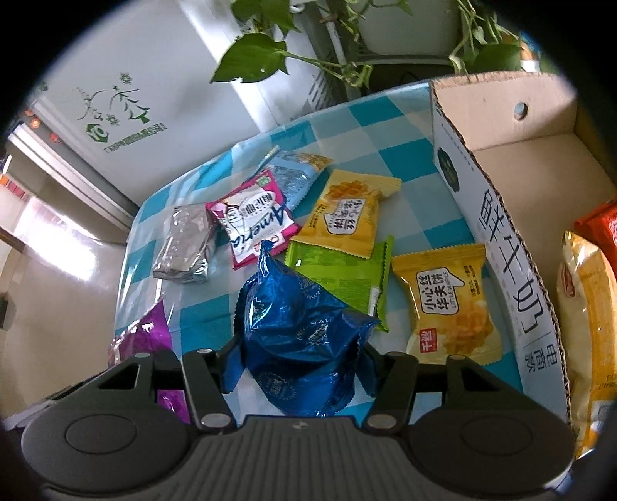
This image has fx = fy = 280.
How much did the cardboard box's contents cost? I can't tell the cost from the photo.
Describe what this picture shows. A black gripper holds a shiny blue packet above a checkered cloth scattered with colorful snack packets, with an open cardboard box on the right and green leaves at the top.
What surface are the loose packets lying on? They are lying on a blue and white checkered cloth.
What is the direct line distance between the blue bag seen at column 305, row 339 and the surface at column 90, row 83 in centimetres? Digits only. 48.1
